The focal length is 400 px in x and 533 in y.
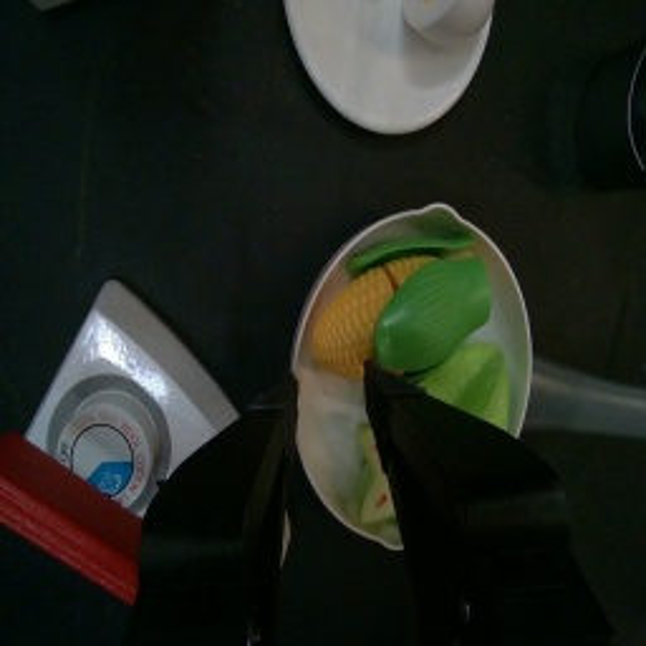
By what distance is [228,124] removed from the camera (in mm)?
211

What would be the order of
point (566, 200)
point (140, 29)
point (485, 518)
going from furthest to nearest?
point (566, 200), point (140, 29), point (485, 518)

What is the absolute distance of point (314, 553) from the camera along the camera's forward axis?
0.818 feet

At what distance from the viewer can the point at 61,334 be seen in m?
0.209

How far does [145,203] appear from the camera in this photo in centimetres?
20.9

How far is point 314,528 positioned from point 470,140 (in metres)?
0.203

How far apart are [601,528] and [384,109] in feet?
0.907

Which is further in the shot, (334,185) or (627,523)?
(627,523)

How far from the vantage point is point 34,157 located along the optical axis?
0.196 m

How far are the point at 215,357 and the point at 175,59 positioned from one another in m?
0.120

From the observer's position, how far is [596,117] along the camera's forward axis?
23.1cm

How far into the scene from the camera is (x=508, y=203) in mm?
246

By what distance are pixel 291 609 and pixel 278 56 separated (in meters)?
0.248

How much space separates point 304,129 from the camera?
0.717 ft

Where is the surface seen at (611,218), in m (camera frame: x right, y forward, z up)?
(0.192, 0.261, 0.054)

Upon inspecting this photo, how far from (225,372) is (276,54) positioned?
0.134 metres

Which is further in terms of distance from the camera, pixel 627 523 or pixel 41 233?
pixel 627 523

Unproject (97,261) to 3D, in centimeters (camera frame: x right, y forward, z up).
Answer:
(-12.0, 20.8, 2.6)

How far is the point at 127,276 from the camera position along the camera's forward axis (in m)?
0.211

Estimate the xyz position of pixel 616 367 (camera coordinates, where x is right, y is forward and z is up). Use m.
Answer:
(0.206, 0.276, -0.022)

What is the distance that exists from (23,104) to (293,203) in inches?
5.41

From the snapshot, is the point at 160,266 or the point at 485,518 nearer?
the point at 485,518

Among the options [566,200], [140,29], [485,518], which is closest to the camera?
[485,518]
